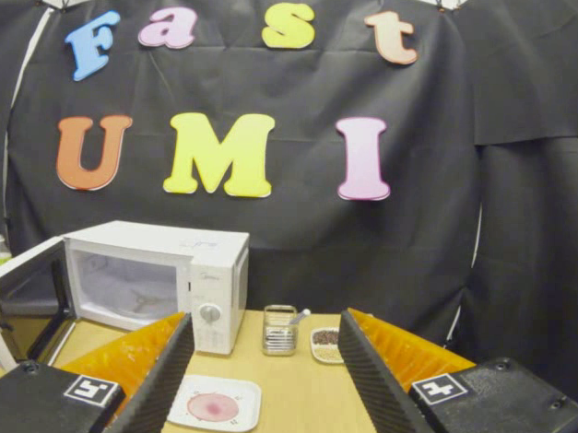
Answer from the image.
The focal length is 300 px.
When you look at this picture and think about how far things are from the camera, which would you say is nearer, the small dish at (324, 342) or the white square plate at (193, 405)? Answer in a sentence. Comparing the small dish at (324, 342) with the white square plate at (193, 405), the nearer to the camera is the white square plate.
When you look at this picture and think about how far things are from the camera, which would you say is nearer, the microwave at (202, 277) or point (162, 228)? Answer in a sentence. Comparing the microwave at (202, 277) with point (162, 228), the nearer to the camera is the microwave at (202, 277).
When you look at this picture and think about how far things are from the camera, which would you say is nearer, point (325, 263) or point (345, 338)? Answer in a sentence. Comparing point (325, 263) with point (345, 338), the nearer to the camera is point (345, 338).
How far does the camera sit from point (28, 174)? (Unit: millimeters) Roughly is fine. Tell me briefly. The camera is separated from point (28, 174) by 764 millimetres.
